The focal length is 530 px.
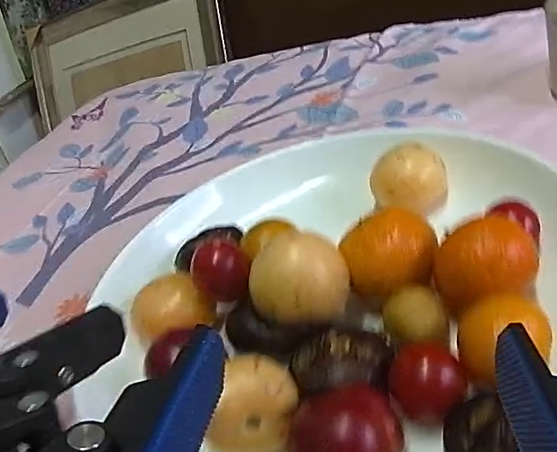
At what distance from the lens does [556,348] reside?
18.8cm

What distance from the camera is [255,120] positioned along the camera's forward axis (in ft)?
1.57

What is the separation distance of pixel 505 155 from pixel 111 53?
1238 mm

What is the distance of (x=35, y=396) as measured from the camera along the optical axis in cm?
10.6

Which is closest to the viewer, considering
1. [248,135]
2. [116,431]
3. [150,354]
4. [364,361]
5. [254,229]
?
[116,431]

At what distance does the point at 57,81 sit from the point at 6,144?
0.24m

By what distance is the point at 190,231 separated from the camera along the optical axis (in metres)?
0.31

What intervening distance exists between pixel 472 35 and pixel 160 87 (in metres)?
0.39

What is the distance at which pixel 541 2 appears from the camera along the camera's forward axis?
93.2cm

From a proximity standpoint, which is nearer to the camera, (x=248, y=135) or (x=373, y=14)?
(x=248, y=135)

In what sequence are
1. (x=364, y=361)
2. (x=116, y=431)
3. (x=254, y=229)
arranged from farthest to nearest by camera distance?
(x=254, y=229) > (x=364, y=361) > (x=116, y=431)

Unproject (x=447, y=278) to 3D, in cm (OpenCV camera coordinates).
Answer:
(6.7, 2.2, 20.2)

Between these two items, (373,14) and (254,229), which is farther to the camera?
(373,14)

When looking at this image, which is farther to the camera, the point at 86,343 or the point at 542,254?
the point at 542,254

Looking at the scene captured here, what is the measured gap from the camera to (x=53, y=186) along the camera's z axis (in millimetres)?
508

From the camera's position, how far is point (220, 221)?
1.054ft

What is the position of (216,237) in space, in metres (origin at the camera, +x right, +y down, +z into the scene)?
(-0.034, 0.006, 0.287)

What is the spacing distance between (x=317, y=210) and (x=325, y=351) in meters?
0.13

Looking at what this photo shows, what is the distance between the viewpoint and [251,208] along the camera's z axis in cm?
32.6

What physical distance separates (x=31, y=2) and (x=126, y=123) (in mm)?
1194

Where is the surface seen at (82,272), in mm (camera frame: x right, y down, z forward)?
(-142, 34, 363)

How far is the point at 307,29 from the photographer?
1.13 m

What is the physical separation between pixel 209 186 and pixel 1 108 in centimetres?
135.0
